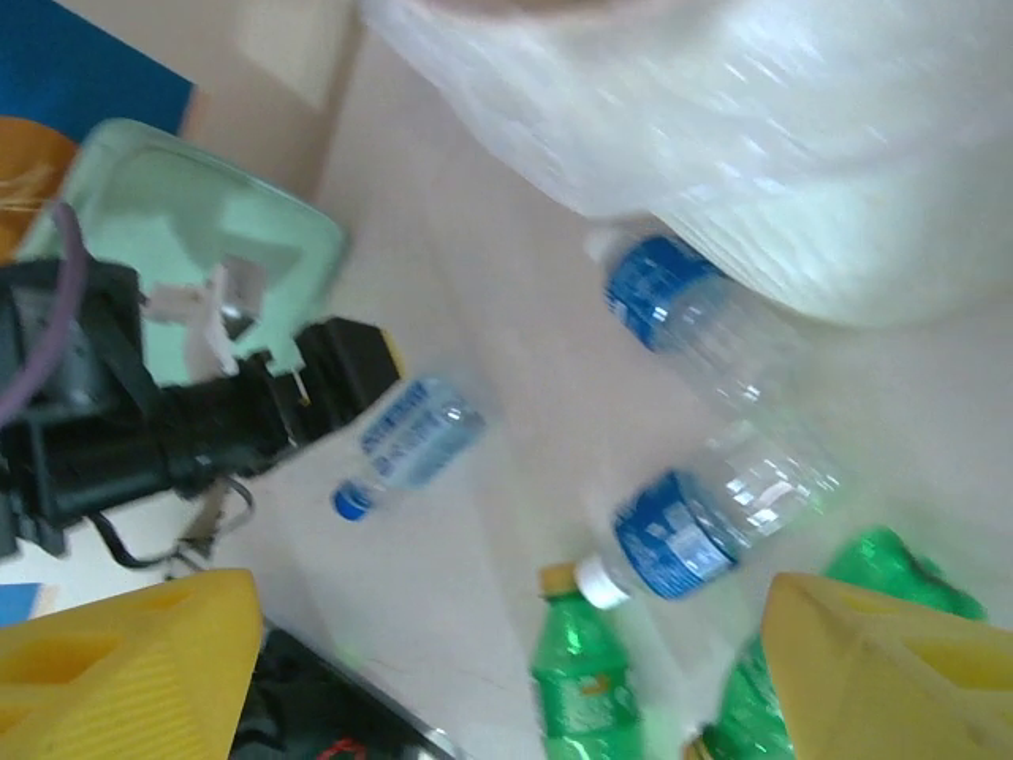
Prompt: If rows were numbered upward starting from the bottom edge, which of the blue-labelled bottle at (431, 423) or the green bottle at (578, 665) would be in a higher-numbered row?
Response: The blue-labelled bottle

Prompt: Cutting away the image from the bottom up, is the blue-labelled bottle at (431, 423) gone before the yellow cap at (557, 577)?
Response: No

